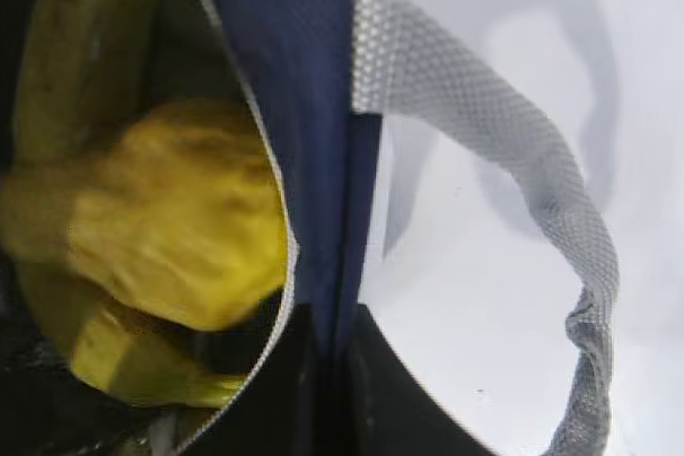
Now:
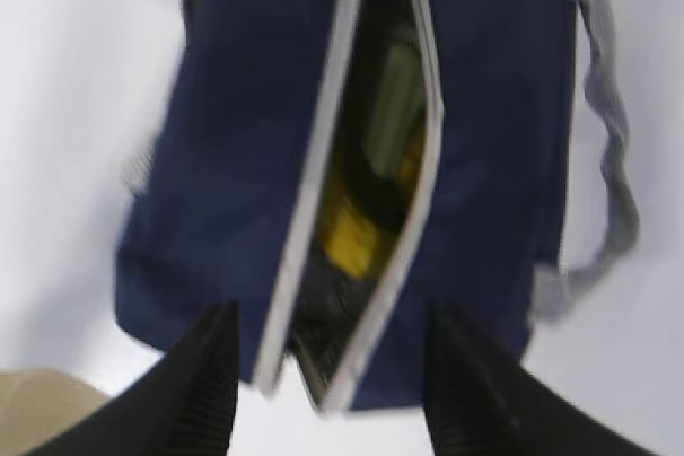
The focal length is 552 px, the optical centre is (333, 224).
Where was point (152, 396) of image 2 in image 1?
on the gripper
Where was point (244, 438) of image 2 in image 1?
out of view
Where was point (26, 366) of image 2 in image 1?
out of view
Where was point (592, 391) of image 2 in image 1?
out of view
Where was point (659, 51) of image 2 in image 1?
out of view
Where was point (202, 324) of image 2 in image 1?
on the gripper
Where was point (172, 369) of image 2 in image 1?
on the gripper
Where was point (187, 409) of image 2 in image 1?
on the gripper
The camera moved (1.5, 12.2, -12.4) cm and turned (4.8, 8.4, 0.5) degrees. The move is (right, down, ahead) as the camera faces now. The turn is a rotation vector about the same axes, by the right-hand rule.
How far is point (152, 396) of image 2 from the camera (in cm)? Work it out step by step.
Match in image 1: it moves with the camera, so can't triangulate
Depth ≈ 8.2 cm
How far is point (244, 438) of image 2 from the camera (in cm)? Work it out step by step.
Match in image 1: out of view, so can't triangulate
Depth ≈ 38.1 cm
